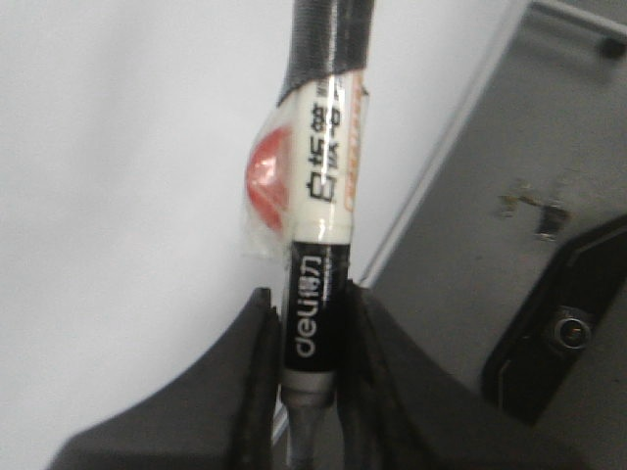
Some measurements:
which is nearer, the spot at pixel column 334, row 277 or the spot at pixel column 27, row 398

spot at pixel column 334, row 277

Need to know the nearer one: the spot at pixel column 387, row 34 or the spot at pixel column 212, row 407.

spot at pixel column 212, row 407

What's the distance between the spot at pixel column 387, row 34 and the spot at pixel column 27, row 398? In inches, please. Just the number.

13.1

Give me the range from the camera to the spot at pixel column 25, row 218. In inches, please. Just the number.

10.1

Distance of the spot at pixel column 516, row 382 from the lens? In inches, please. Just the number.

35.2

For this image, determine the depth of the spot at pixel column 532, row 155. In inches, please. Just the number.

41.5

